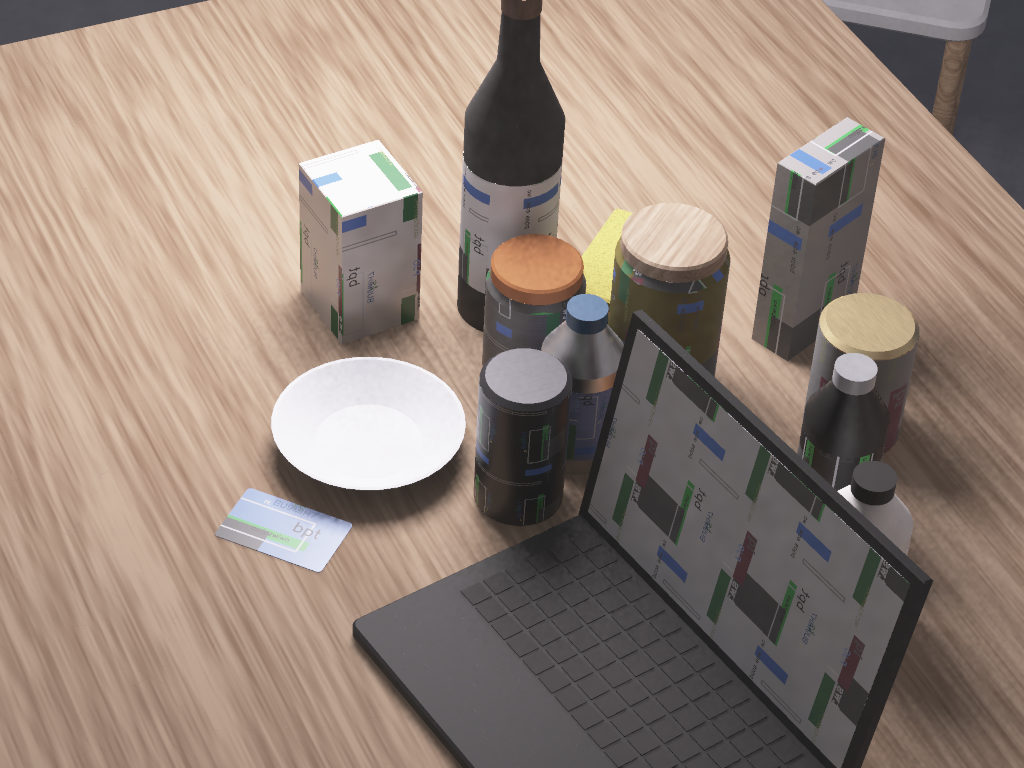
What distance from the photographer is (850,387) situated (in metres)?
1.750

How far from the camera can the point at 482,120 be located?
6.113 ft

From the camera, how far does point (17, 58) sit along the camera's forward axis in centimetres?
223.1

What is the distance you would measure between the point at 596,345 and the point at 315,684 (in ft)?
1.043

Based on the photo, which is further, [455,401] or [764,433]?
[455,401]

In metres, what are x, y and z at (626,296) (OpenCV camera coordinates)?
(0.085, -0.065, 1.858)

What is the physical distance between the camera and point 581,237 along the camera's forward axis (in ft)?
6.828

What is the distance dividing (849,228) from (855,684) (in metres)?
0.451

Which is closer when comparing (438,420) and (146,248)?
(438,420)

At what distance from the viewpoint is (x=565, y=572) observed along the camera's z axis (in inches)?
70.14

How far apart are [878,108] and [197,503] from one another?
30.01 inches

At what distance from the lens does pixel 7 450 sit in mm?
1865

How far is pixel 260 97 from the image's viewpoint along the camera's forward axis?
2.204m

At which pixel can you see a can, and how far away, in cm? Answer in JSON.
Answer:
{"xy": [522, 436], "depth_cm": 176.5}

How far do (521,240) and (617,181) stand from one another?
10.16 inches

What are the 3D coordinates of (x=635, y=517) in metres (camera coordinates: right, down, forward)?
(0.087, 0.094, 1.771)

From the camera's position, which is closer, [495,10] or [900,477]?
[900,477]

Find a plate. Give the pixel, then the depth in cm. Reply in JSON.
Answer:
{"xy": [368, 423], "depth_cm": 189.8}

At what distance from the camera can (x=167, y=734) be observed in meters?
1.673
